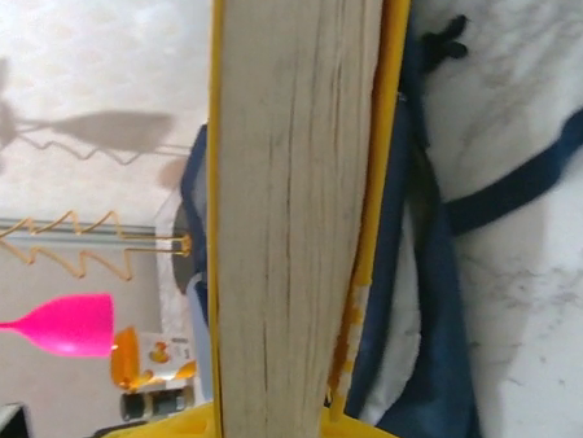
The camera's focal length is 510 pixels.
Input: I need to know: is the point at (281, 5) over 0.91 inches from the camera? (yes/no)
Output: Yes.
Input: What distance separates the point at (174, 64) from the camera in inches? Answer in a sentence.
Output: Its depth is about 23.9 inches.
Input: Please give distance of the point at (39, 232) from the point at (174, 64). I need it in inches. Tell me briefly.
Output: Looks like 19.6 inches.
